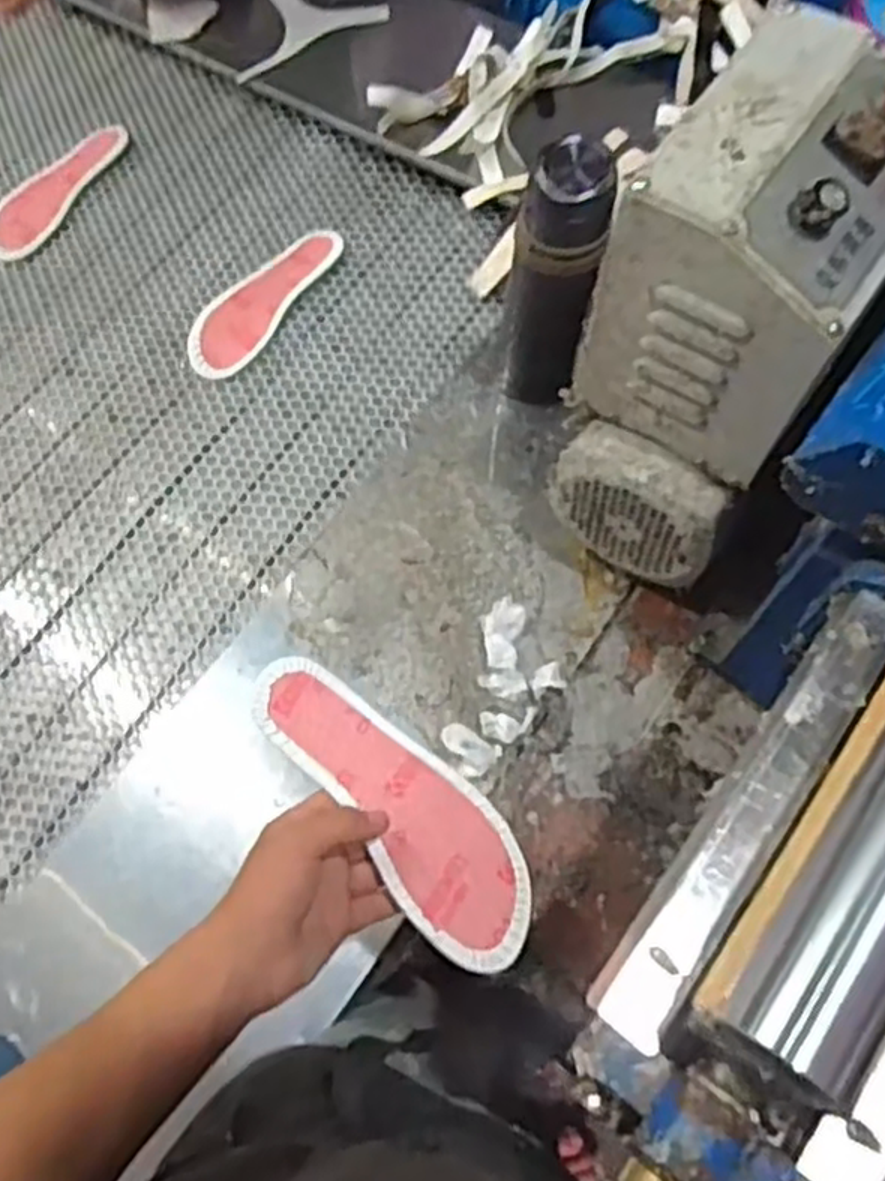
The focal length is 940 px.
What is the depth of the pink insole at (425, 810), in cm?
57.8
